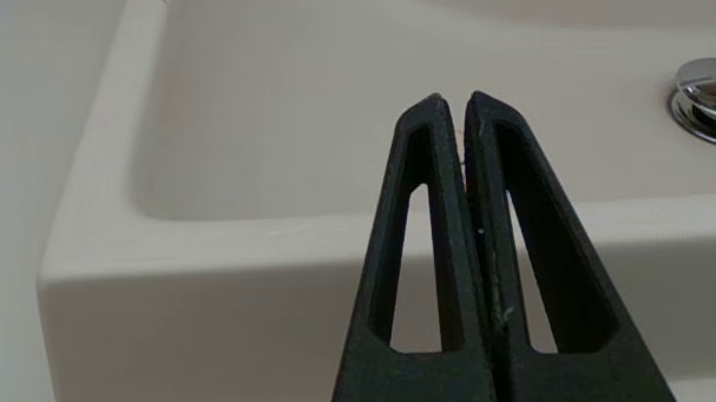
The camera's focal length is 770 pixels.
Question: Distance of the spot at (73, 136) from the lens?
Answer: 31.3 cm

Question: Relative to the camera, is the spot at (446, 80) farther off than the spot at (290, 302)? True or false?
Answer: True

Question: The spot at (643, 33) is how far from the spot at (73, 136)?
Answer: 36.1 cm

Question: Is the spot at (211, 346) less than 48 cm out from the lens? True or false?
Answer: True

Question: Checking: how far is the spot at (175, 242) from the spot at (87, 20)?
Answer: 23.7 cm

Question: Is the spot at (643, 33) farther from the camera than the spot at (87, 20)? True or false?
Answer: True

